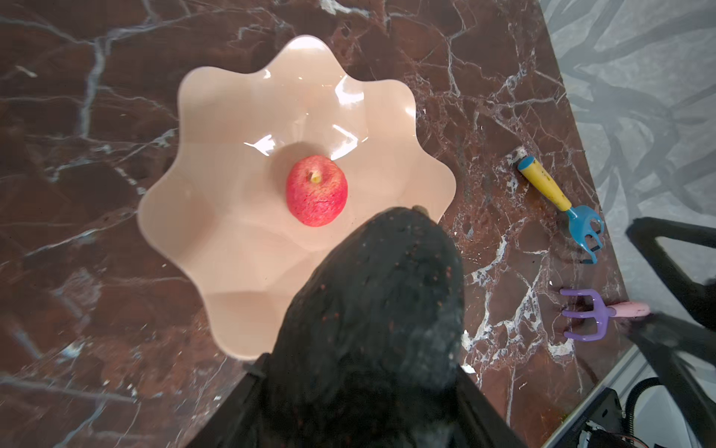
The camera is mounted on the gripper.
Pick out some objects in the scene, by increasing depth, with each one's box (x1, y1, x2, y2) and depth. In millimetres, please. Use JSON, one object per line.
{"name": "beige scalloped bowl", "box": [138, 36, 456, 359], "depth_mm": 209}
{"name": "red apple", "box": [286, 155, 348, 227], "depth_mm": 212}
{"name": "blue yellow toy rake", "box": [518, 156, 604, 264], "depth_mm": 397}

